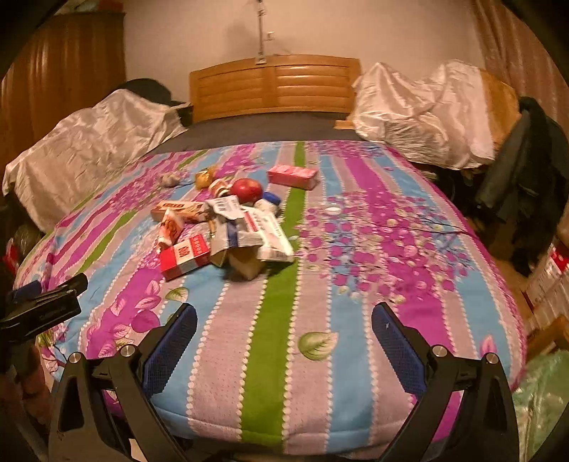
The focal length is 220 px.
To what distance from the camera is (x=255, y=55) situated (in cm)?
136.4

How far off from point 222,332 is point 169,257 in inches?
6.73

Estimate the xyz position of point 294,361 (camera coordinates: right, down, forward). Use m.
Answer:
(0.011, 0.133, 0.217)

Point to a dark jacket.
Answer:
(523, 167)

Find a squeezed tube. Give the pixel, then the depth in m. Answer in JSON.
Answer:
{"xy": [170, 227], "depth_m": 0.379}

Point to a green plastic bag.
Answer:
[540, 397]

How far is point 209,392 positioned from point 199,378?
2.0cm

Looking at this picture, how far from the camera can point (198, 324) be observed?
0.261m

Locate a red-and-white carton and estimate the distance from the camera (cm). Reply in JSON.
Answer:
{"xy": [185, 254], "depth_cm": 34.0}

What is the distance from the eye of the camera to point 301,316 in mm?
265

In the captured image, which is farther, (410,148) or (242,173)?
(410,148)

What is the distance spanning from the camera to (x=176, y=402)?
6.98 inches

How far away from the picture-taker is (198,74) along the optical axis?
4.823ft

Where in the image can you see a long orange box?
(180, 209)

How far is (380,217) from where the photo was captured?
41.9cm

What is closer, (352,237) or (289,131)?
(352,237)

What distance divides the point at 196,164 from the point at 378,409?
0.899 m

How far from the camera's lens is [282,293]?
0.973 feet

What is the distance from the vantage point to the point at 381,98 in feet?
3.542

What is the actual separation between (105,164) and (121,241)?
3.799 feet

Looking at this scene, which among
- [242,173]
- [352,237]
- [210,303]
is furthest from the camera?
[242,173]

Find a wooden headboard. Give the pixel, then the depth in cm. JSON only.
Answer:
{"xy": [273, 85], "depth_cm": 150.1}

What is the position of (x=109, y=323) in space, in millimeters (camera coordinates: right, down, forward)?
(-275, 127, 242)
